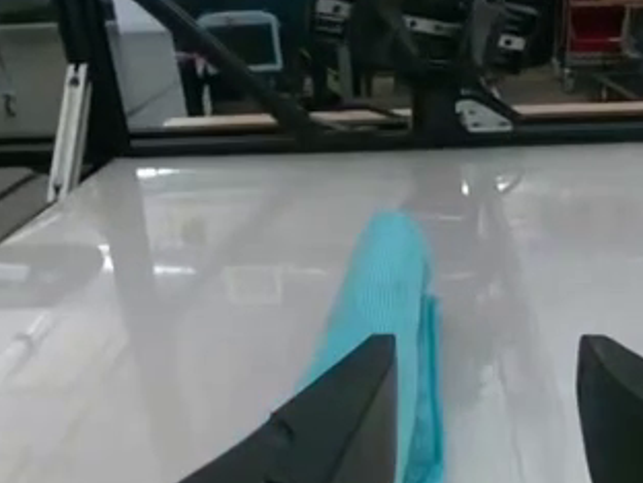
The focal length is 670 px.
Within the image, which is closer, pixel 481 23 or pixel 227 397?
pixel 227 397

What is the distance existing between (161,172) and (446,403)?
0.505m

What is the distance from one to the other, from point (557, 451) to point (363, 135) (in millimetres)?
511

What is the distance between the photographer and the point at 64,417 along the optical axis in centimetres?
38.6

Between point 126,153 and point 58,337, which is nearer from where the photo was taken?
point 58,337

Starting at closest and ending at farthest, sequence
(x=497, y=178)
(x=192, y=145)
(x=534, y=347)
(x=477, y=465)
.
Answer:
(x=477, y=465)
(x=534, y=347)
(x=497, y=178)
(x=192, y=145)

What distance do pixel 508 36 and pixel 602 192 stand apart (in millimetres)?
178

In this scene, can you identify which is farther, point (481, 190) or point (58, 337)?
point (481, 190)

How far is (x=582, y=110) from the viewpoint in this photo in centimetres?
79.5

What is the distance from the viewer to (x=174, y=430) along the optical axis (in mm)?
367

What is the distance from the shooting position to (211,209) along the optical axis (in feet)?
2.134

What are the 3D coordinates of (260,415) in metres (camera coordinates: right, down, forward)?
(-0.031, 0.094, 0.368)

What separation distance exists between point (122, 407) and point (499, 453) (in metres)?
0.208

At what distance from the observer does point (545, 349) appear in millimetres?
390

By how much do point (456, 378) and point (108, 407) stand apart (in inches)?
7.64

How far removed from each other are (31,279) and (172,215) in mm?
139

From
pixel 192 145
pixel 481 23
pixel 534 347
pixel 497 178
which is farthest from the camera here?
pixel 192 145

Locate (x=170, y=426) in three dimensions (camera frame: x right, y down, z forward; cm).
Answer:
(-7.8, 9.8, 36.9)

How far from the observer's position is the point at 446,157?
73.0 cm

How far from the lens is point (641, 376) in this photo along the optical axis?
0.082 meters

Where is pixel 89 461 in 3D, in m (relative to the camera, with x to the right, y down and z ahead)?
(-0.113, 0.109, 0.352)

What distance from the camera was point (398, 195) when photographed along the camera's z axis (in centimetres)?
64.0

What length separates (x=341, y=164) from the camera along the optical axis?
741 mm
